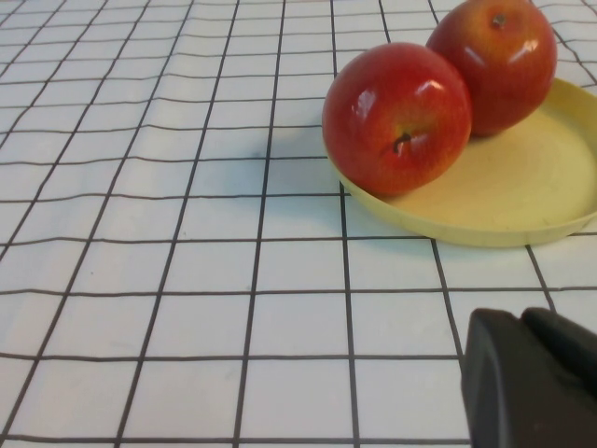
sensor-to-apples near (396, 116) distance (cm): 29
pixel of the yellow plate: (522, 187)
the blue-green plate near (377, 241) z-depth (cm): blue-green plate not visible
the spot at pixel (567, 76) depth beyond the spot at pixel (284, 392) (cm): 19
